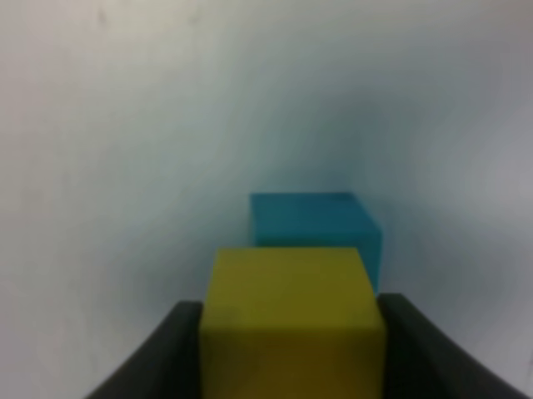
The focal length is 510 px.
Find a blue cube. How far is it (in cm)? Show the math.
Location: (312, 219)
Endpoints: (251, 199), (380, 249)
Size in the image = √((380 - 251)² + (249 - 199)²) = 138 px
Actual size ≈ 5.0 cm
Depth = focal length × actual size / size in the image = 510 × 5.0 / 138 = 18.5 cm
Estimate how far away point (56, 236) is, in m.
0.184
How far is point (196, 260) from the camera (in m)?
0.194
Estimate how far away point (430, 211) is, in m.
0.199
